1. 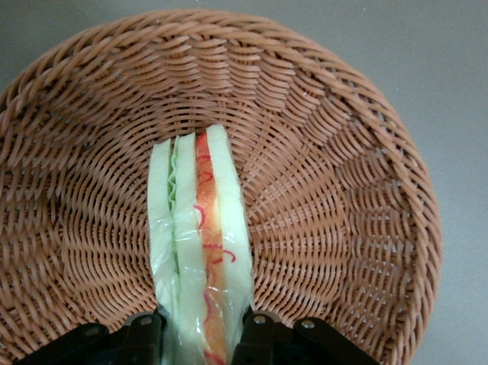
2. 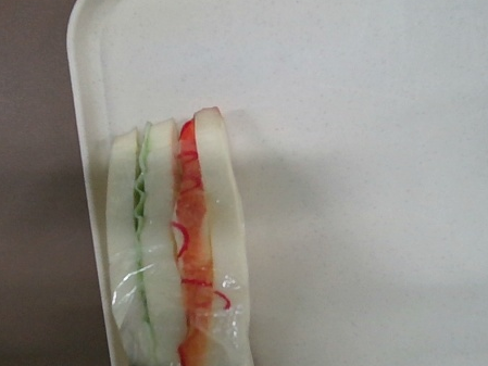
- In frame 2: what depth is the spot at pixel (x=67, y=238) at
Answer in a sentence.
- Measured from the camera, the spot at pixel (x=67, y=238) is 21.6cm away.
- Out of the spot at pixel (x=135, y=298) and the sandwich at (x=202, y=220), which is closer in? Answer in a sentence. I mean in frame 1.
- Of the spot at pixel (x=135, y=298) and the sandwich at (x=202, y=220), the lower depth value goes to the sandwich at (x=202, y=220).
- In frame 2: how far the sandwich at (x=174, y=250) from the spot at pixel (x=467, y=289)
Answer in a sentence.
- A string stretched from the sandwich at (x=174, y=250) to the spot at pixel (x=467, y=289) would measure 14.3cm.
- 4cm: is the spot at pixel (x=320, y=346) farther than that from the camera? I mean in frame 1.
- Yes.
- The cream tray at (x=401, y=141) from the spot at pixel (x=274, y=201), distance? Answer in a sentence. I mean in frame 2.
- From the cream tray at (x=401, y=141) to the spot at pixel (x=274, y=201) it is 6.4cm.
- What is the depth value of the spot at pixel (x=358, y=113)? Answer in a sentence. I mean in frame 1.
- The distance between the lens and the spot at pixel (x=358, y=113) is 16.3cm.
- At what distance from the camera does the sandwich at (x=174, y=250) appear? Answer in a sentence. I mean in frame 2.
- Seen from the camera, the sandwich at (x=174, y=250) lies at a depth of 15.7cm.
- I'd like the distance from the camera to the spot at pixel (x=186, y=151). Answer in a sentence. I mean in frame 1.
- The camera sees the spot at pixel (x=186, y=151) at a depth of 17.0cm.
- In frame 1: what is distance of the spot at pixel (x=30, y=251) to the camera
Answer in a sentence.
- From the lens, the spot at pixel (x=30, y=251) is about 20.7cm away.
